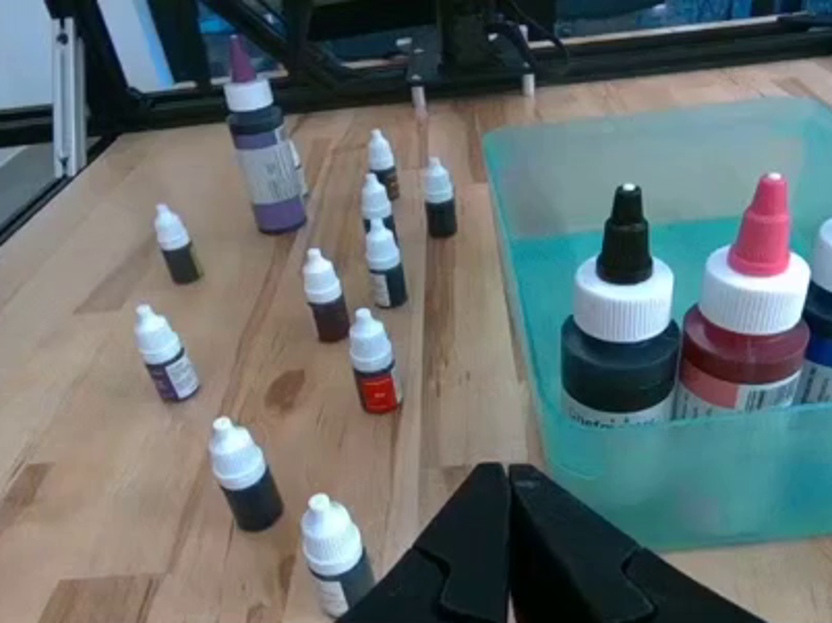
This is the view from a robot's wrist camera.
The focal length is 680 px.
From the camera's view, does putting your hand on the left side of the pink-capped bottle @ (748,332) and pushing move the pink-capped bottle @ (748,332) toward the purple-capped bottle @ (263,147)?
no
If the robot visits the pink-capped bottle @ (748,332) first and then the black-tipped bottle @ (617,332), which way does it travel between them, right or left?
left
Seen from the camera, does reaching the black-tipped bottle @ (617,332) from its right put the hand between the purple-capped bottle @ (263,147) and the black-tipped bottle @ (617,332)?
no
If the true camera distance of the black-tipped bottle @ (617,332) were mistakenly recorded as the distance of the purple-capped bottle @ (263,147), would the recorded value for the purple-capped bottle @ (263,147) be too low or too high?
too low
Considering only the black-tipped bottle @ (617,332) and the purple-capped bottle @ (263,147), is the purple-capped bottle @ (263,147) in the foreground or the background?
the background
